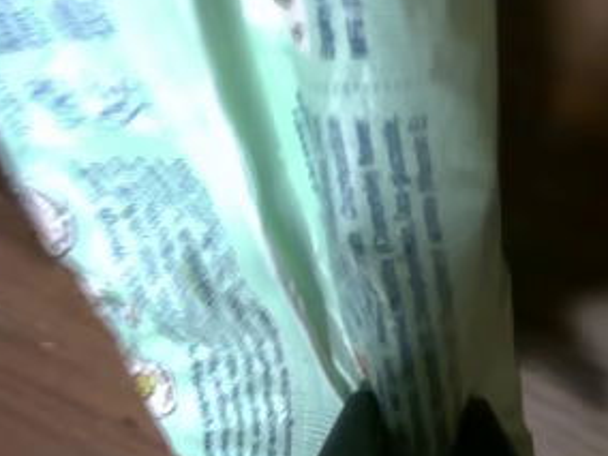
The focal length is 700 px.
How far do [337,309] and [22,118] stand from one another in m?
0.05

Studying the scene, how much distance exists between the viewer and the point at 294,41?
82mm

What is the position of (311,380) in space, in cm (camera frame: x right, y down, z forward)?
(0.2, 2.3, 10.8)

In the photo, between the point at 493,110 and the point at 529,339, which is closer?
the point at 493,110

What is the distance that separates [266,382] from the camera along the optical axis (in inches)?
4.42

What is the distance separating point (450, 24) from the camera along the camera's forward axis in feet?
0.24

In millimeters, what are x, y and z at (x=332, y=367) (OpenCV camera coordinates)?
(5, 20, 104)

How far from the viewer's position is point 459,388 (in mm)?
84

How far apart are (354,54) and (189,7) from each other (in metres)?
0.03

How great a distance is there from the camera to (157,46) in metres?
0.10

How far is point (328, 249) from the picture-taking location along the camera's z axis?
91mm

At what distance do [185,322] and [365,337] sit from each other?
38 millimetres

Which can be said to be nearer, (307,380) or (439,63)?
(439,63)

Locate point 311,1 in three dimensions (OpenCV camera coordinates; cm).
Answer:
(0.1, -2.5, 7.6)

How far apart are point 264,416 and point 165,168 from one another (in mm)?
42

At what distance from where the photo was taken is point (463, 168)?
3.13 inches

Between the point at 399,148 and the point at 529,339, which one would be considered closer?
the point at 399,148

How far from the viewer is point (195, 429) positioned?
4.86 inches

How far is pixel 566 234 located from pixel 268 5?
0.05 m

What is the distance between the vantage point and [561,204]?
0.09 meters
